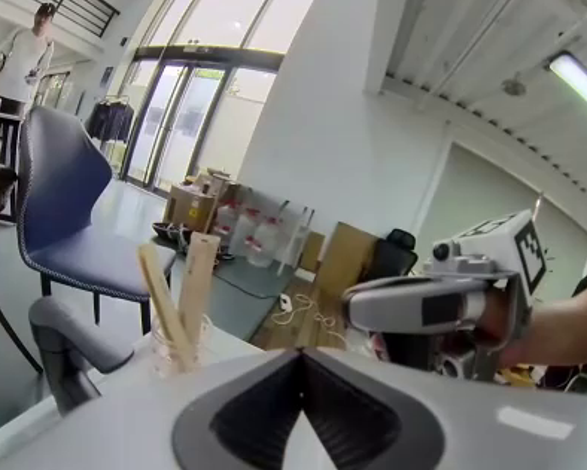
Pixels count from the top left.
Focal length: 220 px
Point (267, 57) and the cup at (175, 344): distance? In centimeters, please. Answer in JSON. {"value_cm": 380.8}
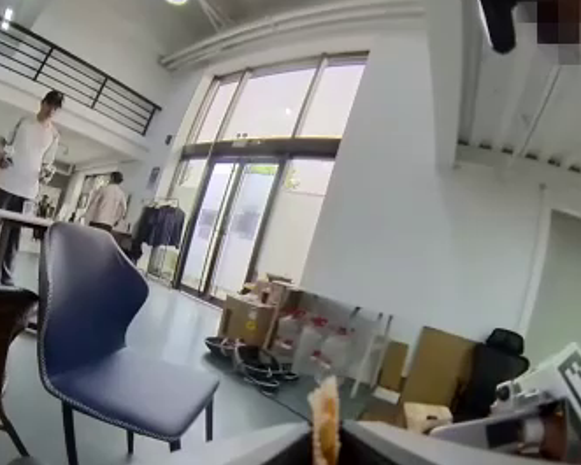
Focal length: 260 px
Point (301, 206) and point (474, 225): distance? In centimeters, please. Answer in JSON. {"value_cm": 211.2}
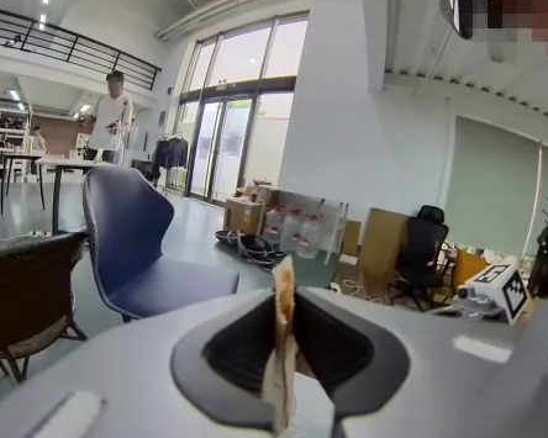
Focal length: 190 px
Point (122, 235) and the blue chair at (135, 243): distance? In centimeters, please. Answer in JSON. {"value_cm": 8.1}
